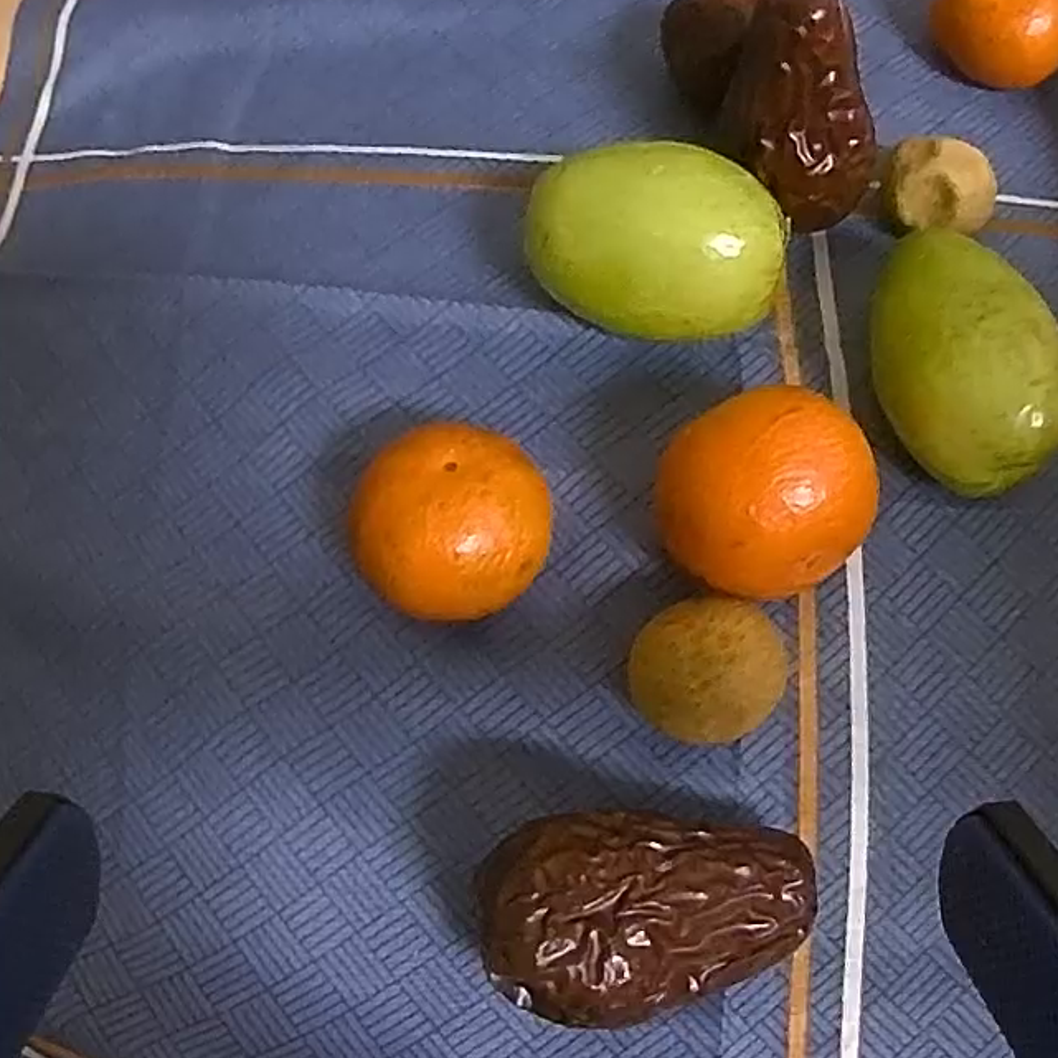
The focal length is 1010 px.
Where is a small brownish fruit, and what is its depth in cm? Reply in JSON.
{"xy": [705, 667], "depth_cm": 16.1}
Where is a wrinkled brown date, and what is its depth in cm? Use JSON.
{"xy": [647, 920], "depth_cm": 14.4}
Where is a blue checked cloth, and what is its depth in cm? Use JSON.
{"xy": [248, 37], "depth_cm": 24.5}
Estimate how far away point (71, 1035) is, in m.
0.165
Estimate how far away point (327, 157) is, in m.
0.228
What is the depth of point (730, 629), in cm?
16.3
